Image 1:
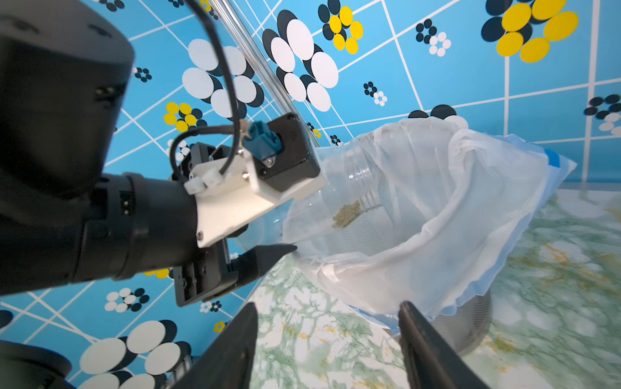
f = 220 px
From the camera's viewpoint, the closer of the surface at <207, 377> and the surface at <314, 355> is the surface at <207, 377>.
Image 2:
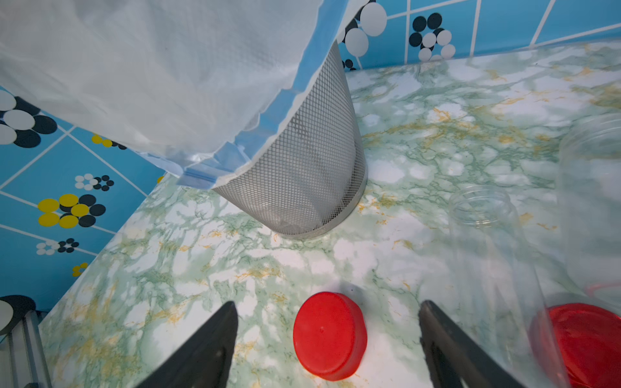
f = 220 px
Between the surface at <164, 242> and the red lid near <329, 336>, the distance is 15 in.
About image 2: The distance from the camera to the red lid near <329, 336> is 8 in.
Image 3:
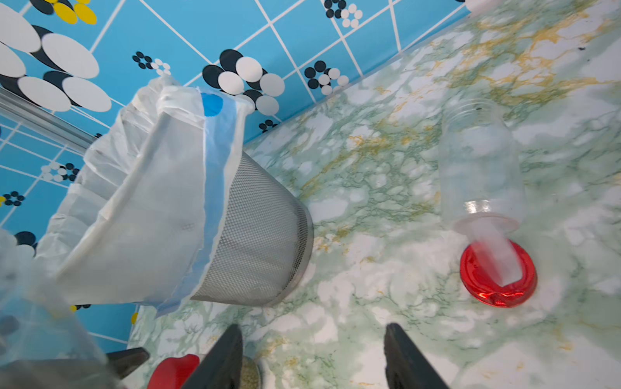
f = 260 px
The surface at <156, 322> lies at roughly 22 in from the camera.
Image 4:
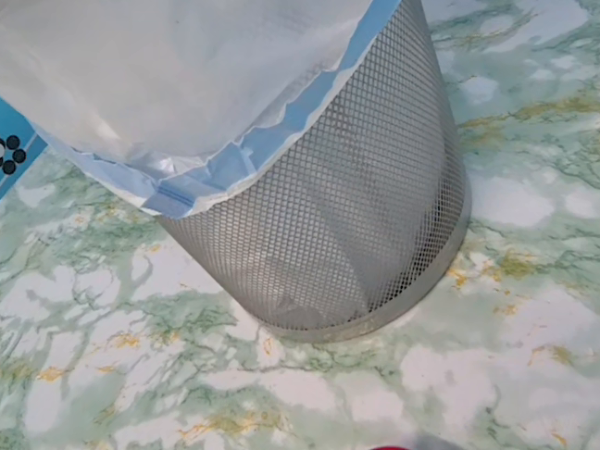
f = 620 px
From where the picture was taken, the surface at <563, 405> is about 13 in away.
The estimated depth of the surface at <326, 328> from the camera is 15 in.
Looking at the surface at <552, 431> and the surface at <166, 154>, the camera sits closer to the surface at <166, 154>.
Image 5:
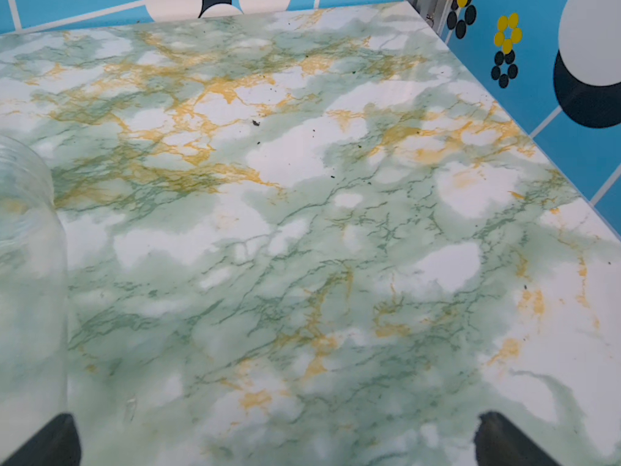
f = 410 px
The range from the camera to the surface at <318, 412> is 7 in.
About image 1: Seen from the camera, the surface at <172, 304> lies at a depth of 24 in.
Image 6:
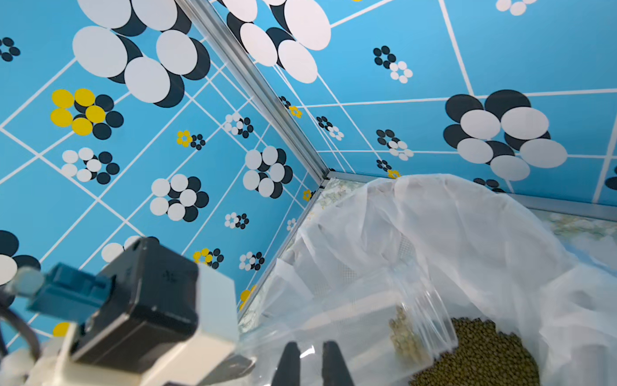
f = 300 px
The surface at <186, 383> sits 5 in from the camera.
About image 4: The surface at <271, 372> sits 16 in from the camera.
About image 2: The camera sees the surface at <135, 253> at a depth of 17 in.
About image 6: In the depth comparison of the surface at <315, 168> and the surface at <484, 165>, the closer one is the surface at <484, 165>.
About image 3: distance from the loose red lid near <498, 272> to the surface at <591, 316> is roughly 3 in
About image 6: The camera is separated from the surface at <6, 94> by 17 in.
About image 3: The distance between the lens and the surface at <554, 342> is 9 in.
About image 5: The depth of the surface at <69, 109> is 11 in.
